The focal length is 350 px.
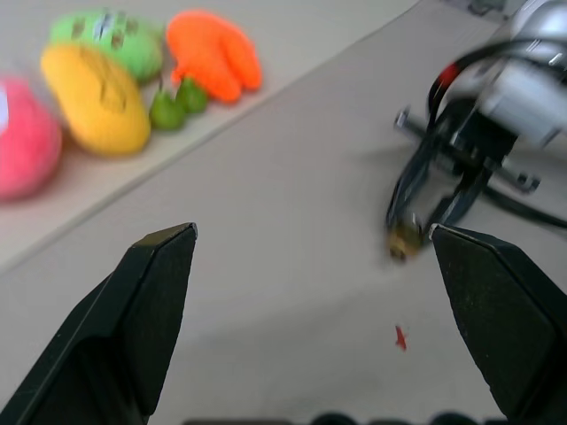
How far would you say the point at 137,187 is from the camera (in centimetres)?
26.7

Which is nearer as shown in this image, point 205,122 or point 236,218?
point 236,218

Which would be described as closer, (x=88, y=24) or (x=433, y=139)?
(x=433, y=139)

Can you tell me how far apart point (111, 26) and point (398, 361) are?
0.37 m

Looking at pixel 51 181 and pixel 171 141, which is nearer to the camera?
pixel 51 181

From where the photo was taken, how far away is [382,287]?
0.25m

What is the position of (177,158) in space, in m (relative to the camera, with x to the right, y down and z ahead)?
(-0.090, -0.046, 0.293)

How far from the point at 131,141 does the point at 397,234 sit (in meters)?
0.21

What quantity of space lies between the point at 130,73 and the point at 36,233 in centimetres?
16.3

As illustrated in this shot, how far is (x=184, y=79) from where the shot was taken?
31.3 cm

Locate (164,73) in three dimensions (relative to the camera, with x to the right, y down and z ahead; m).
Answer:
(-0.118, -0.137, 0.338)

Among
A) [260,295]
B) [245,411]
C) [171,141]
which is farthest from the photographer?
[171,141]

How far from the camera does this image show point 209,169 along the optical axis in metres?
0.29

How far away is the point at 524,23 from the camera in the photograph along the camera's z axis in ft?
0.69

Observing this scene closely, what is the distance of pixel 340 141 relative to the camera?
1.128 ft

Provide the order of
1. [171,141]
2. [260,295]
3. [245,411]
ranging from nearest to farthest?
1. [245,411]
2. [260,295]
3. [171,141]

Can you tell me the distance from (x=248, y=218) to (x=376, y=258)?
102mm

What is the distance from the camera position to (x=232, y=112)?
1.125 feet

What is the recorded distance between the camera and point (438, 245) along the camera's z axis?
0.10m

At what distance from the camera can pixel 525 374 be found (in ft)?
0.21

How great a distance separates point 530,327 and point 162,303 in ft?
0.24

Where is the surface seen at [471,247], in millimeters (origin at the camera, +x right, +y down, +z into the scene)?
(44, 8, 83)
